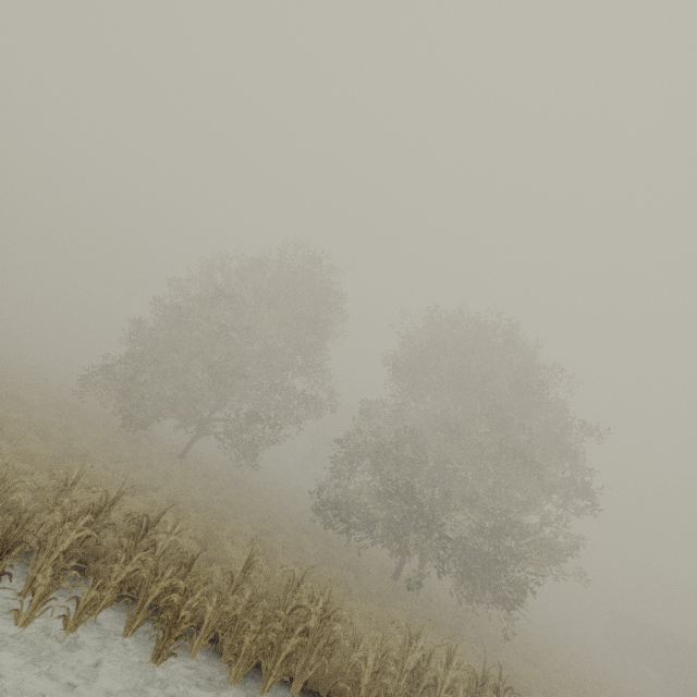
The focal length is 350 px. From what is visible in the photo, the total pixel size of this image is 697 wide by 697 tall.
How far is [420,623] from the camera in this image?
1464 centimetres

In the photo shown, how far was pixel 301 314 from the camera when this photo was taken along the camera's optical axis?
25.8 meters

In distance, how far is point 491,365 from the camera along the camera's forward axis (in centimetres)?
2228

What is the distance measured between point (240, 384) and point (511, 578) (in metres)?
21.8

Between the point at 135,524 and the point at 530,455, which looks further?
the point at 530,455

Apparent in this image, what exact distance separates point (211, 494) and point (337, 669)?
1376 cm

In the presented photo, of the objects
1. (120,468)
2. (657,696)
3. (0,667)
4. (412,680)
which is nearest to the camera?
(0,667)

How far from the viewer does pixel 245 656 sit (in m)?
6.64

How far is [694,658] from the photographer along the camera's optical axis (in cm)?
2864

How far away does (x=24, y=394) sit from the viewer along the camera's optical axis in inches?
768

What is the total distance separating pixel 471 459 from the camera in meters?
19.8

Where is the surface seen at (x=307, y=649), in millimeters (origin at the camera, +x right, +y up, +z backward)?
(-854, -6298, -7289)

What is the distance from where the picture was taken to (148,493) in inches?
518

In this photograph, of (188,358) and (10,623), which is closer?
(10,623)

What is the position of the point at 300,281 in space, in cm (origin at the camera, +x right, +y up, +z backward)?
(-369, 510, -2656)

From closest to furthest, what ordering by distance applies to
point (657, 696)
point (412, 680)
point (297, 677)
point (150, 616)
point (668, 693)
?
point (150, 616)
point (297, 677)
point (412, 680)
point (657, 696)
point (668, 693)

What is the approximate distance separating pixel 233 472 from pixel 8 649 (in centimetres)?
3040

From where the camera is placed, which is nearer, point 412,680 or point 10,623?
point 10,623

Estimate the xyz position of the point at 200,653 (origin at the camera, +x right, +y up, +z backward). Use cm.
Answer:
(-298, -617, -704)

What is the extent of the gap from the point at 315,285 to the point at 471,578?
20311 millimetres
